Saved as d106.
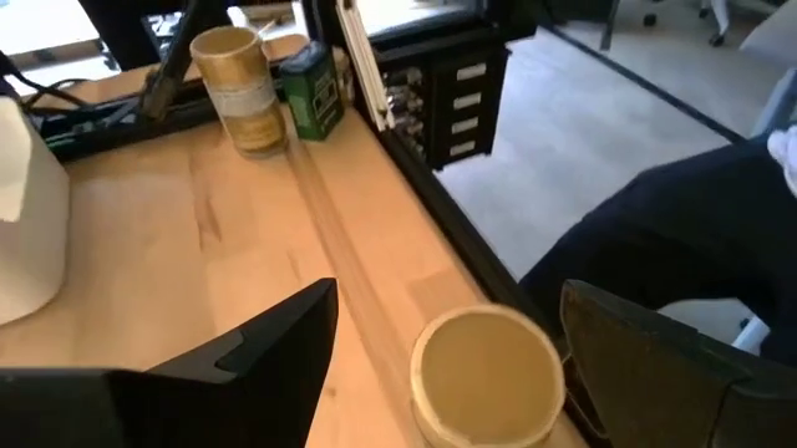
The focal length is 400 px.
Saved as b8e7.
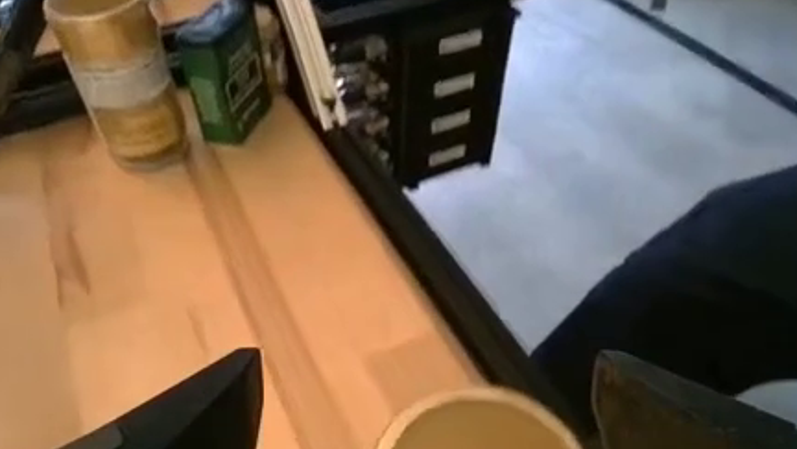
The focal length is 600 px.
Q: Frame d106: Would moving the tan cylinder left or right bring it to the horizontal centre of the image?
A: right
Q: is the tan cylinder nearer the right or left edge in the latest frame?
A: left
